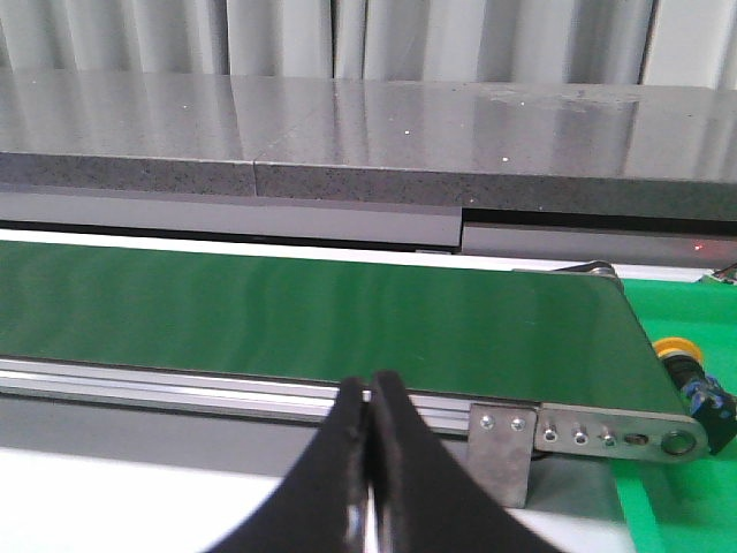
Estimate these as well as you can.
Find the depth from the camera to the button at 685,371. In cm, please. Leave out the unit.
37.2
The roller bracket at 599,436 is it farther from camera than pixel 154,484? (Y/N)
N.
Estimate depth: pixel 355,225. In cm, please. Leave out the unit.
62.5
